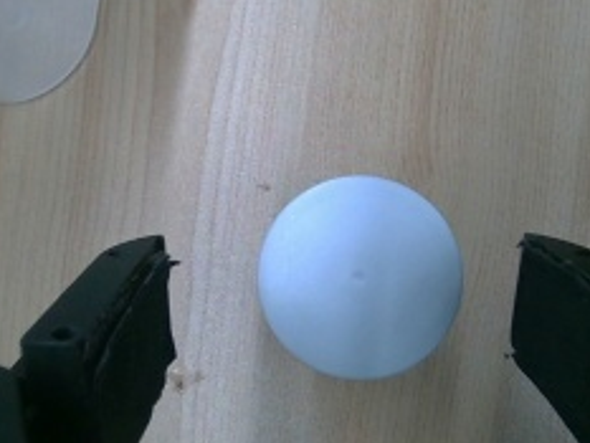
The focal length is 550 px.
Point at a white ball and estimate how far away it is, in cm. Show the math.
Location: (363, 269)
Edges: (259, 278), (462, 278)
Size in pixels = 462 - 259 = 203 px
Real size ~ 4.0 cm
Distance from the camera = focal length * real size / size in pixels = 550 * 4.0 / 203 = 10.8 cm
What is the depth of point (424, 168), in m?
0.159
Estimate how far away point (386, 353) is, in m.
0.109
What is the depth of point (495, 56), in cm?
15.7
